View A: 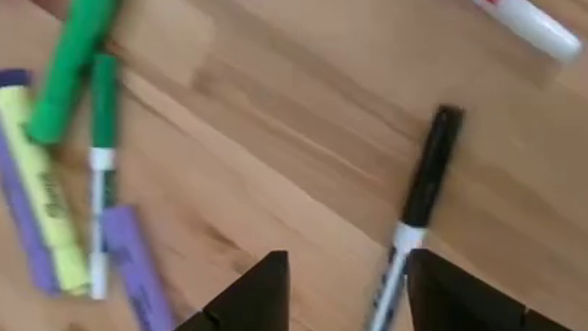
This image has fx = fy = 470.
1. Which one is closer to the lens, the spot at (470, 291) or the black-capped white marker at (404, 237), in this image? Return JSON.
{"estimate": "spot at (470, 291)"}
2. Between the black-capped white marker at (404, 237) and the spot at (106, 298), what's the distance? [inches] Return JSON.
{"estimate_in": 7.5}
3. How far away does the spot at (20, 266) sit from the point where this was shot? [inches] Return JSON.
{"estimate_in": 12.2}
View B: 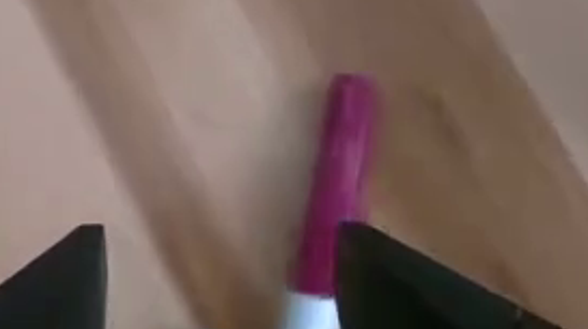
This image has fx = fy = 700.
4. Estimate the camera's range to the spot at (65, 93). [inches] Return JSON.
{"estimate_in": 6.4}
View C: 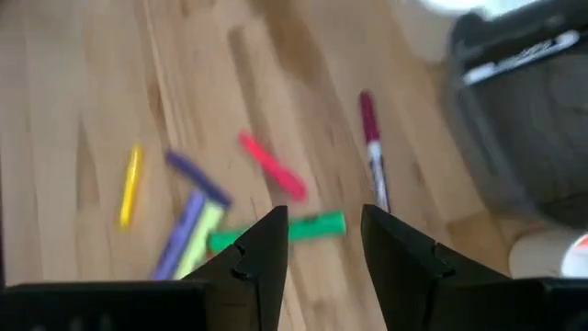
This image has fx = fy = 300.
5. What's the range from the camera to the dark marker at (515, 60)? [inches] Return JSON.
{"estimate_in": 9.3}
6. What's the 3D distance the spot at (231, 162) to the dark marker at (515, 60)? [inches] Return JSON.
{"estimate_in": 10.2}
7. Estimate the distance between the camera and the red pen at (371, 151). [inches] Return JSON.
{"estimate_in": 9.9}
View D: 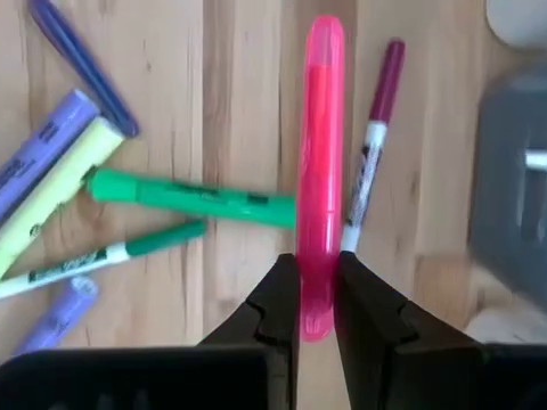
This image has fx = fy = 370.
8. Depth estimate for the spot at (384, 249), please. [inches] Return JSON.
{"estimate_in": 9.1}
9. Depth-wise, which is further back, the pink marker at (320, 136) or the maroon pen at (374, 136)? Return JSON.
{"estimate": "maroon pen"}
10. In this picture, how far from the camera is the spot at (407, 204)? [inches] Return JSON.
{"estimate_in": 9.0}
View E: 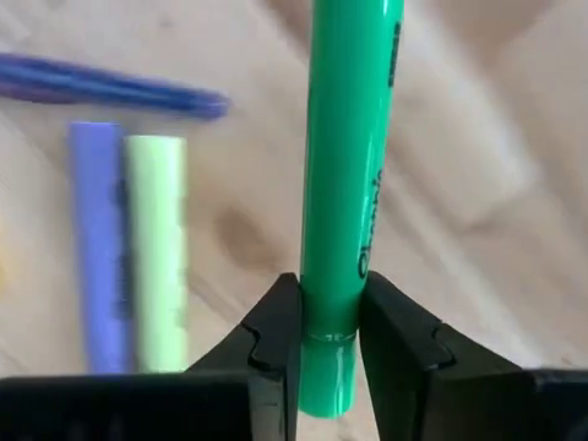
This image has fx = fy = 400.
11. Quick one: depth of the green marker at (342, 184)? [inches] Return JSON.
{"estimate_in": 3.3}
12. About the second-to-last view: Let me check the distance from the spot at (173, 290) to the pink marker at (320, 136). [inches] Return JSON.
{"estimate_in": 6.7}
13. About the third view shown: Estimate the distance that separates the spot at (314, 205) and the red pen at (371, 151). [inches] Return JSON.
{"estimate_in": 2.7}
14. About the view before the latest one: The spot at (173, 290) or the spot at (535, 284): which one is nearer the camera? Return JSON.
{"estimate": "spot at (535, 284)"}
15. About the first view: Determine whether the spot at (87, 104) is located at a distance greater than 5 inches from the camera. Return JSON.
{"estimate": true}
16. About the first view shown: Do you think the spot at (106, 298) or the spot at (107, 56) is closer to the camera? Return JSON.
{"estimate": "spot at (107, 56)"}
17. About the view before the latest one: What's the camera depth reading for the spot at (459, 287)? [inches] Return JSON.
{"estimate_in": 9.2}
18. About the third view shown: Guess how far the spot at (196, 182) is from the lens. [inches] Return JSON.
{"estimate_in": 11.4}
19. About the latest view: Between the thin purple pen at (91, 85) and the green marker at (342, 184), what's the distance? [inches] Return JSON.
{"estimate_in": 4.2}
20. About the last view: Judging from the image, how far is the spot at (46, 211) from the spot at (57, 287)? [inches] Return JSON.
{"estimate_in": 1.3}
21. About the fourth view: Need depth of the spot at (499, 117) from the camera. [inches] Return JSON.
{"estimate_in": 7.7}
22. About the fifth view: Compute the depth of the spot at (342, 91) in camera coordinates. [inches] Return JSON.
{"estimate_in": 3.0}
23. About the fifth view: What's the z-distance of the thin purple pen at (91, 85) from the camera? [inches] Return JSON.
{"estimate_in": 5.4}
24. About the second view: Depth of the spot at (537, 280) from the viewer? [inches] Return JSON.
{"estimate_in": 6.2}
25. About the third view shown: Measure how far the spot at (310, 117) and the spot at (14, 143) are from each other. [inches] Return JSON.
{"estimate_in": 14.4}
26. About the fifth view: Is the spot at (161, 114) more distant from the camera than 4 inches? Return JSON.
{"estimate": true}
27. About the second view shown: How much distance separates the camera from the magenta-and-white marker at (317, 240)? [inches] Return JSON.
{"estimate_in": 6.2}
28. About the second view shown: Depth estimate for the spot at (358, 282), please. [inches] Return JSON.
{"estimate_in": 3.8}
